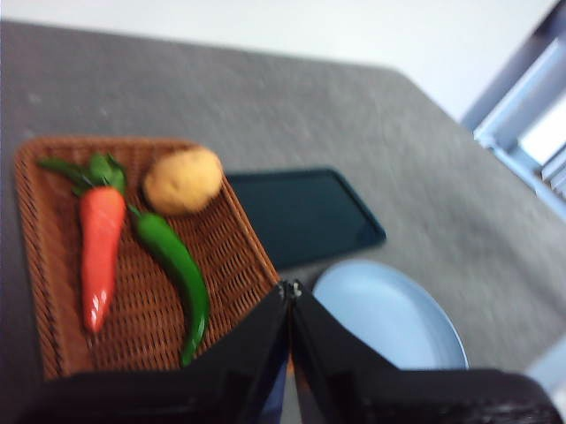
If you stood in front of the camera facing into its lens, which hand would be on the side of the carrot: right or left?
right
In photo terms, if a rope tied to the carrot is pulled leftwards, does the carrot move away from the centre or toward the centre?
away from the centre
